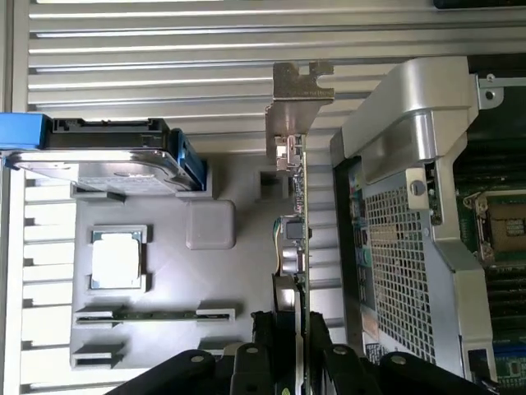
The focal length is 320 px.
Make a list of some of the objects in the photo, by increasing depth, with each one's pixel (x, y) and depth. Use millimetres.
1. hard drive: [148, 157]; 188 mm
2. silver computer case: [408, 137]; 194 mm
3. cpu processor: [118, 264]; 304 mm
4. gray plastic tray: [239, 277]; 323 mm

